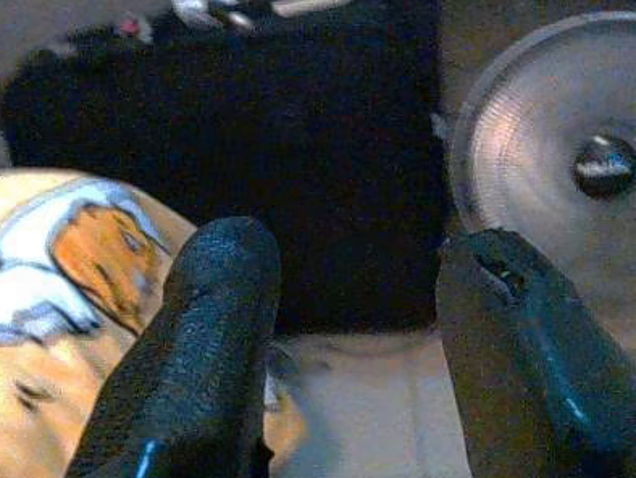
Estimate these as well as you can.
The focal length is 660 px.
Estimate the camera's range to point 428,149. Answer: approximately 989 mm
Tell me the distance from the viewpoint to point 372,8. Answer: approximately 927 mm
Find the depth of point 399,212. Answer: approximately 1017 mm
